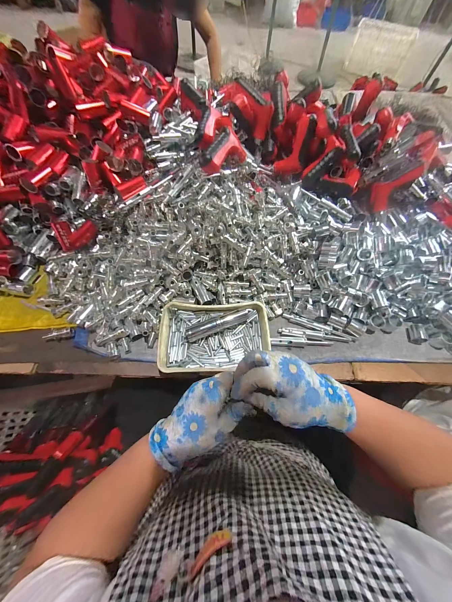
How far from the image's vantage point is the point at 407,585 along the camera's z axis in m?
0.170

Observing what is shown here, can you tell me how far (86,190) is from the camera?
1.614 ft

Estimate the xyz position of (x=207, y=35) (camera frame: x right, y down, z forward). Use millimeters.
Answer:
(-89, -1314, 1062)

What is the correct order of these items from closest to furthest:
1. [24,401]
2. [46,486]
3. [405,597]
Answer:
1. [405,597]
2. [46,486]
3. [24,401]

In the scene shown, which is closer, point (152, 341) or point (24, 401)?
point (152, 341)

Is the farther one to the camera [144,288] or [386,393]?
[386,393]

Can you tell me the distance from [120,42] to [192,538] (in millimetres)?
1682

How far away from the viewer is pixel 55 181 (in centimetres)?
47.6

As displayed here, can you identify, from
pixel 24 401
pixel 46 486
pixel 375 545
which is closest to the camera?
pixel 375 545

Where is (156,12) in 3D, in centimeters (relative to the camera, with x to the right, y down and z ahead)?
(-30.7, -126.4, 94.3)

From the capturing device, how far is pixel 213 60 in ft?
3.706

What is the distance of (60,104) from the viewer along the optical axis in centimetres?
51.6

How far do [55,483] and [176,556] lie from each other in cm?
52.7

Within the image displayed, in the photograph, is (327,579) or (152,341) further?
(152,341)

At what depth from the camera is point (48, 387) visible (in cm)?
79.7

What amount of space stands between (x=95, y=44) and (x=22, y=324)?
27.00 inches

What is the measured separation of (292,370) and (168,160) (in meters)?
0.550

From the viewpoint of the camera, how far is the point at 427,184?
587 mm

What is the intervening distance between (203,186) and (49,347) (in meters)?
0.445

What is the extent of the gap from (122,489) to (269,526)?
0.189 meters

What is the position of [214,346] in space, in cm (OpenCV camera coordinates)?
(-2.3, 8.9, 42.0)

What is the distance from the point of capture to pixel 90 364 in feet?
1.358

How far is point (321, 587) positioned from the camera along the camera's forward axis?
16.8 cm
